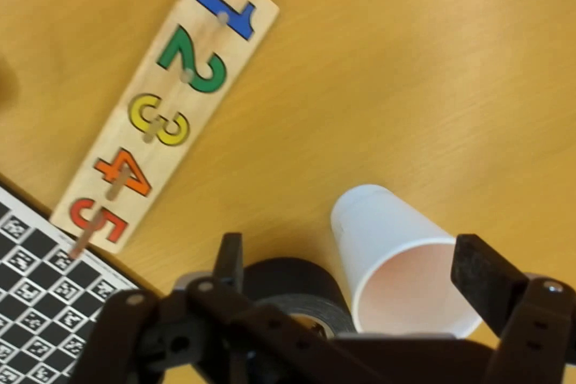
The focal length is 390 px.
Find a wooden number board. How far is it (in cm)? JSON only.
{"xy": [215, 27], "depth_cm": 24.6}
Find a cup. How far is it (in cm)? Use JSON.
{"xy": [396, 248], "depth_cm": 22.1}
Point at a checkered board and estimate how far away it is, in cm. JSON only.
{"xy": [16, 297], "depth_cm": 31.1}
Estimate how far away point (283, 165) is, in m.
0.304
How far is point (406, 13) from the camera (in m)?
0.268
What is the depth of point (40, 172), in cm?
28.3
